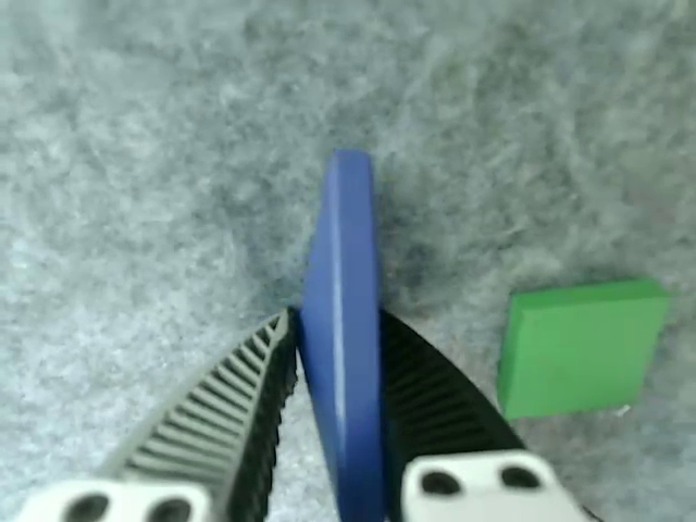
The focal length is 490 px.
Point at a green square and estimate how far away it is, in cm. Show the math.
Location: (582, 348)
Edge pixels: (502, 357), (656, 339)
Size in pixels = √((656 - 502)² + (357 - 339)²) = 155 px
Real size ≈ 3.6 cm
Distance = focal length · real size / size in pixels = 490 · 3.6 / 155 = 11.4 cm
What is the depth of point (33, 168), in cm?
9.3
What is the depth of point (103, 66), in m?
0.085
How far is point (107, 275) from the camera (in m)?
0.106
